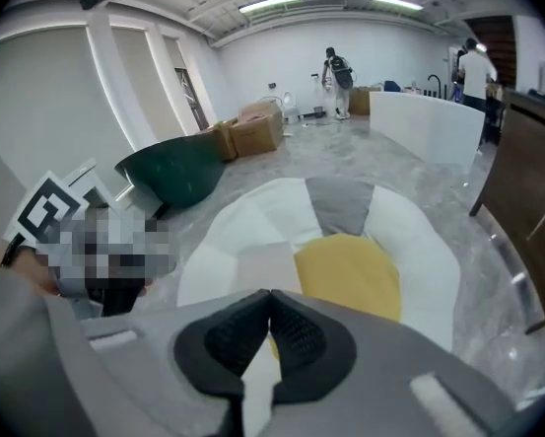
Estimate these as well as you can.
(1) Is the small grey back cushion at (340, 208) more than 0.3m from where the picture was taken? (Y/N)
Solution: Y.
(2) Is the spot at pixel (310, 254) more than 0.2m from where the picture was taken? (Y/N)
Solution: Y.
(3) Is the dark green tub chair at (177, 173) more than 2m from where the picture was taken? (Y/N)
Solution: N.
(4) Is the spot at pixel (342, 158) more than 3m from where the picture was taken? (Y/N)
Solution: N.
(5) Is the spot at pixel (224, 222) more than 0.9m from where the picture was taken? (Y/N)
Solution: N.
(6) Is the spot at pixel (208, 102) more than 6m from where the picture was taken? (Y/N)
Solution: N.
